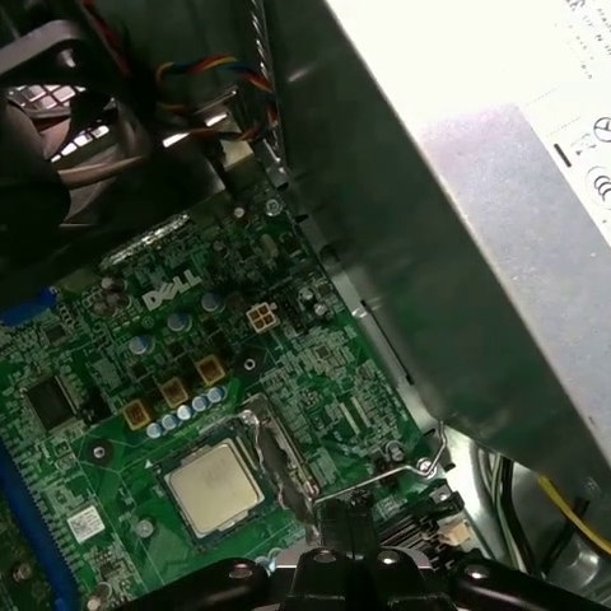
**When the cpu is moved to the grey power supply, is the motion up or down in the image?**
up

**To get to the cpu, must the grey power supply move right or left in the picture?**
left

**Is the cpu less wide than 1 cm? Write 1 for yes and 0 for no.**
0

**From the camera's viewpoint, does the cpu sit closer or farther than the grey power supply?**
farther

